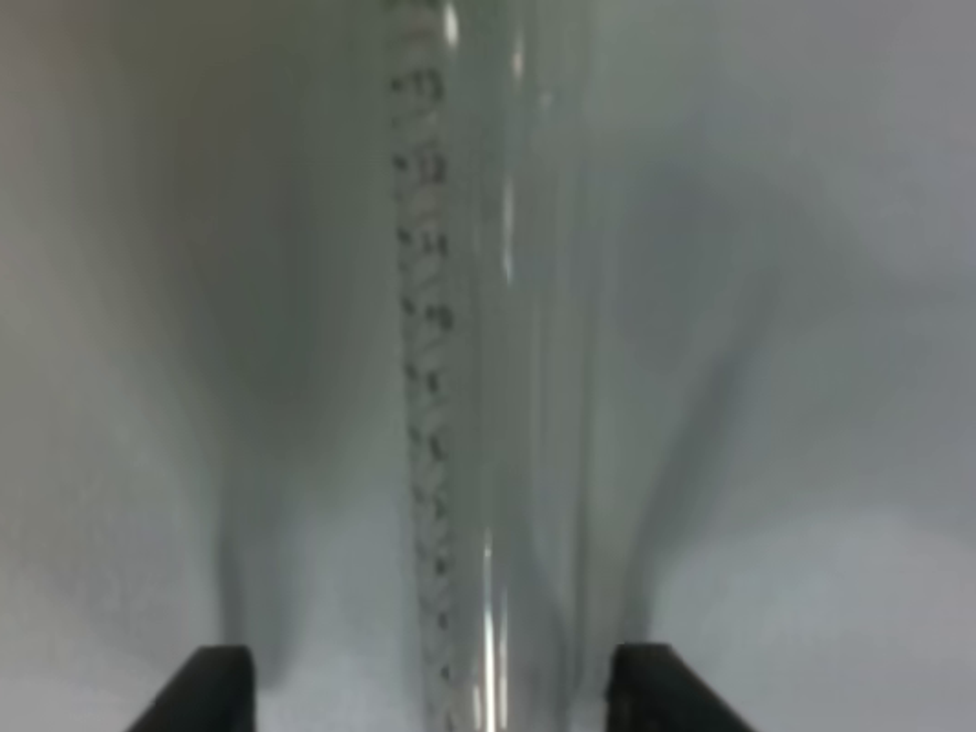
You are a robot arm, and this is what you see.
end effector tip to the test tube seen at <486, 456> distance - 2.9 cm.
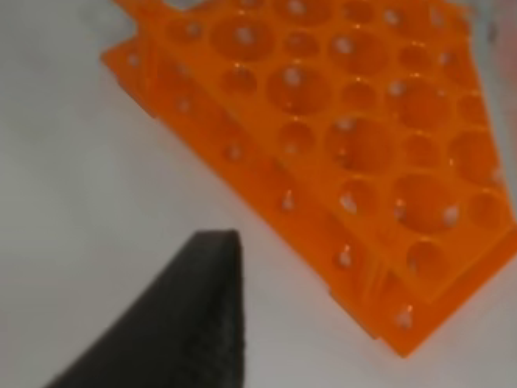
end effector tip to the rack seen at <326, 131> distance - 27.1 cm.
